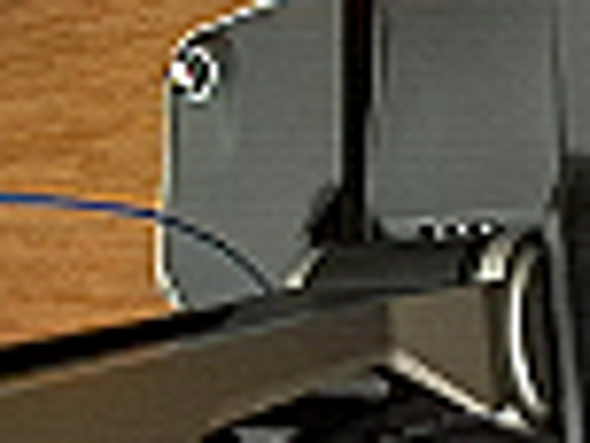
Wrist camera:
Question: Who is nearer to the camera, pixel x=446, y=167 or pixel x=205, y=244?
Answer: Between pixel x=205, y=244 and pixel x=446, y=167, the nearer to the camera turns out to be pixel x=446, y=167.

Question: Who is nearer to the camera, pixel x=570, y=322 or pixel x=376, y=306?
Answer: Between pixel x=376, y=306 and pixel x=570, y=322, the nearer to the camera turns out to be pixel x=376, y=306.

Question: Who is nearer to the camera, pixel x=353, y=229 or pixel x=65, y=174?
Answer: Between pixel x=65, y=174 and pixel x=353, y=229, the nearer to the camera turns out to be pixel x=353, y=229.

